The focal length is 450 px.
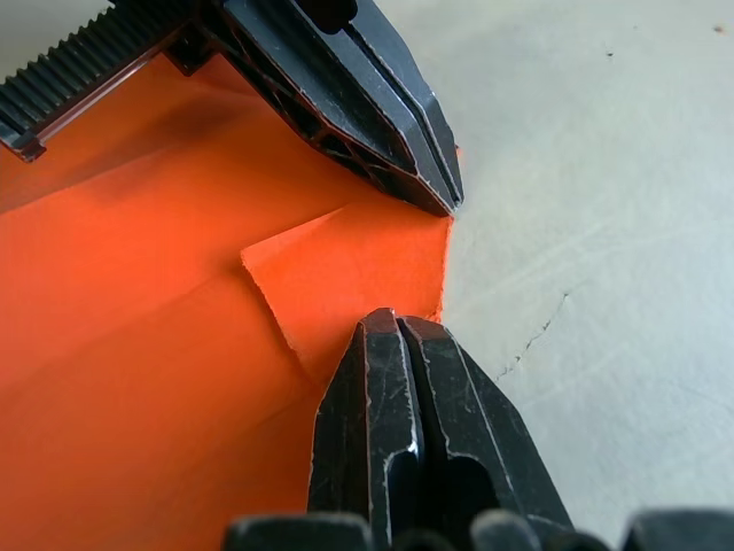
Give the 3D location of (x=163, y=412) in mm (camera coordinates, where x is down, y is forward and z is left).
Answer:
(30, 96, 44)

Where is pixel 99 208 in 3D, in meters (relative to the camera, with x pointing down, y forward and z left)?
(-0.017, 0.117, 0.071)

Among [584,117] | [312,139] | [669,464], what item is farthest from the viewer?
[584,117]

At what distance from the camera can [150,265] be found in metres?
0.111

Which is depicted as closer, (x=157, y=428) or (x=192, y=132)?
(x=157, y=428)

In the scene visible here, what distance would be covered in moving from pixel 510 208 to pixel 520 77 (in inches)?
1.96

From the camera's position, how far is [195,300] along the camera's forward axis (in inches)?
4.20

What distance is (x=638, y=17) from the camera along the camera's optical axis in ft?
0.501

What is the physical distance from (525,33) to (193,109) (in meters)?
0.110

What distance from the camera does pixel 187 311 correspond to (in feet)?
0.346

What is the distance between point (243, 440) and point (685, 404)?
0.307 feet

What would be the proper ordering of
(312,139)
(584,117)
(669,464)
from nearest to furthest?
(669,464)
(312,139)
(584,117)

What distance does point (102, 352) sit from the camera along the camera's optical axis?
102 mm

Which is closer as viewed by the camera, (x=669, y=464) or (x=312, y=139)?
(x=669, y=464)

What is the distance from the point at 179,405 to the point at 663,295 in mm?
114

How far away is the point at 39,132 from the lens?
0.098 meters

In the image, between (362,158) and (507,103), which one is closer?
(362,158)

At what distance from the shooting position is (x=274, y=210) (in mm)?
117

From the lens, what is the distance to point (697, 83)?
0.457ft

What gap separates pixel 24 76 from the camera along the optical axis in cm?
9.7

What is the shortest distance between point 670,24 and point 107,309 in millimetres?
197

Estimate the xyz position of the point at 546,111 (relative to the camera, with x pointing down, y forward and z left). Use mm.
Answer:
(-48, 132, -53)

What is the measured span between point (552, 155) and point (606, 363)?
0.195ft
